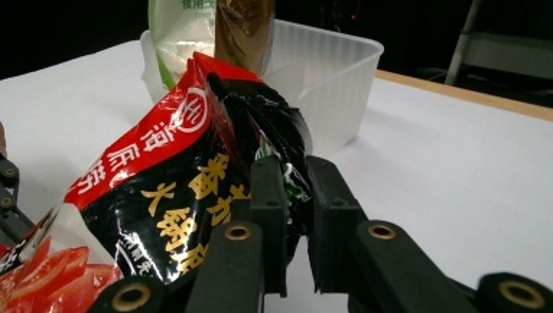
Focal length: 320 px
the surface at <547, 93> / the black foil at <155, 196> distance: 2228 mm
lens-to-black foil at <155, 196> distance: 131 mm
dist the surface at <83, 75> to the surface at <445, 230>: 529 mm
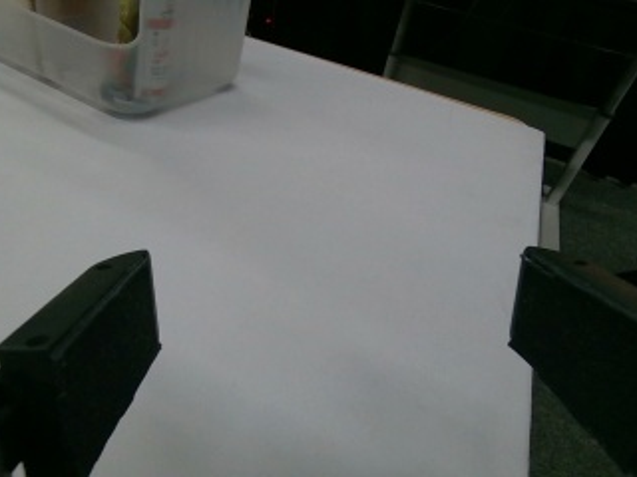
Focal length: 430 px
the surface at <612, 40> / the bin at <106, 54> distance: 1790 mm
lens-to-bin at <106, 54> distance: 261 mm
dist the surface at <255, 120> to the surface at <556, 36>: 1663 mm
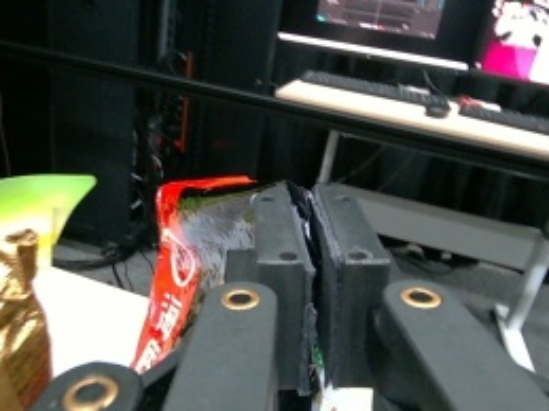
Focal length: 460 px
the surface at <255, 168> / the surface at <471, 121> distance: 804 mm
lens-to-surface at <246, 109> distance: 1053 mm
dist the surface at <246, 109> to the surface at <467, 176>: 1211 mm
